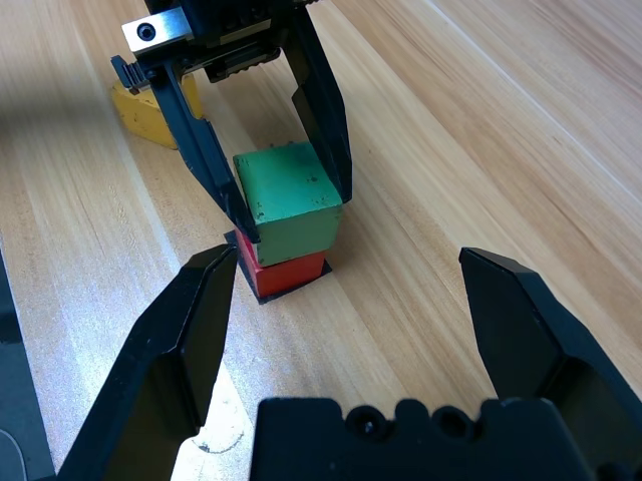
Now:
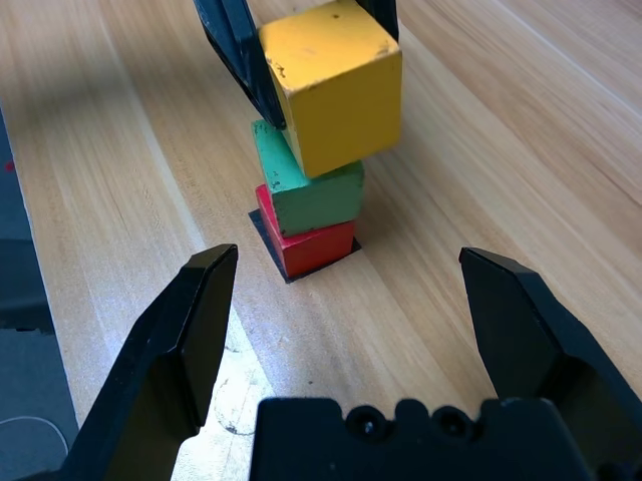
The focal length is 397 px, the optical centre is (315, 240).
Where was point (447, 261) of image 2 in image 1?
[412, 284]
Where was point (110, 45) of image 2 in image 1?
[86, 58]
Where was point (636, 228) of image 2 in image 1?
[580, 256]
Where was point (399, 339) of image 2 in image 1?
[366, 359]
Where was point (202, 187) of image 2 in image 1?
[177, 207]
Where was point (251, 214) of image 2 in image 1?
[226, 236]
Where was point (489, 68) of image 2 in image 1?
[454, 99]
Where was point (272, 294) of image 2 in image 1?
[245, 314]
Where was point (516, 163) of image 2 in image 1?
[477, 192]
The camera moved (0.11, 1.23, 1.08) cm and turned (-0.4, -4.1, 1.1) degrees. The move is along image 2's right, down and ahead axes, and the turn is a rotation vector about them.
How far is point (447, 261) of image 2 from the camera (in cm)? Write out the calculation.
Match in image 1: (412, 284)
Lens distortion: small
Without the rotation = (412, 284) rotated by (0.4, 4.1, -1.1) degrees = (443, 280)
Parallax in y = 280 - 261 = 19 px
Pixels from centre = 280 - 240 = 40 px
Depth = (focal length * move down - pixels from centre * move ahead) / parallax = (397 * 1.23 - 40 * 1.08) / 19 = (488.31 - 43.2) / 19 = 445.11 / 19 = 23.4 cm
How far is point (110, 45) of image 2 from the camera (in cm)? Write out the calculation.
Match in image 1: (86, 58)
Lens distortion: small
Without the rotation = (86, 58) rotated by (0.4, 4.1, -1.1) degrees = (118, 66)
Parallax in y = 66 - 45 = 21 px
Pixels from centre = 66 - 240 = -174 px
Depth = (focal length * move down - pixels from centre * move ahead) / parallax = (397 * 1.23 - (-174) * 1.08) / 21 = (488.31 - (-187.92)) / 21 = 676.23 / 21 = 32.2 cm
